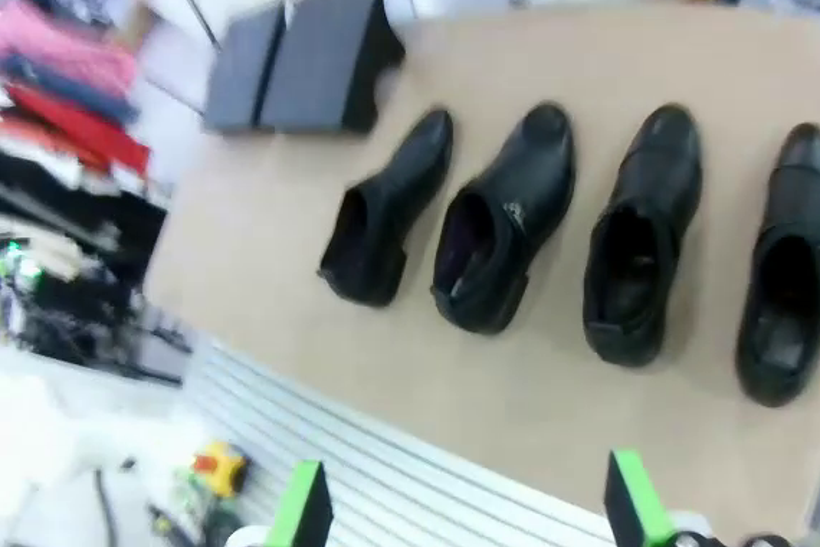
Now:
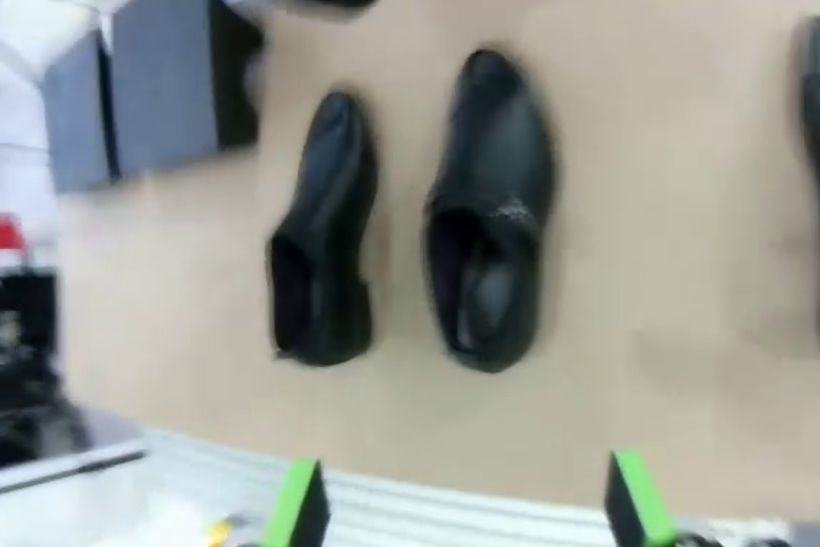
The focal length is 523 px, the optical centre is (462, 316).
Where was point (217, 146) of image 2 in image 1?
[340, 124]
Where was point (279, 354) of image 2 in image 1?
[318, 273]
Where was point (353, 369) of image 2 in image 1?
[372, 312]
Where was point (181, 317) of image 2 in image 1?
[262, 246]
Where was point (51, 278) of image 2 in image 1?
[161, 215]
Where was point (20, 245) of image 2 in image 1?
[144, 175]
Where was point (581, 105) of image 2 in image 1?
[604, 162]
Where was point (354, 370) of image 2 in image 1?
[372, 313]
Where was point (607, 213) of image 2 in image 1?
hidden
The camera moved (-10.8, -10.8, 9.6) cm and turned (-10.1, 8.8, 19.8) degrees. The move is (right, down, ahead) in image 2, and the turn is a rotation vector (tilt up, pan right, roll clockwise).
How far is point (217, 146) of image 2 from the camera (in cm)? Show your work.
Match in image 1: (340, 124)
Lens distortion: too large to triangulate
Depth by eye ~ 49.6 cm
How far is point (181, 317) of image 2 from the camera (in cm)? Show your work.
Match in image 1: (262, 246)
Lens distortion: too large to triangulate
Depth by eye ~ 61.4 cm
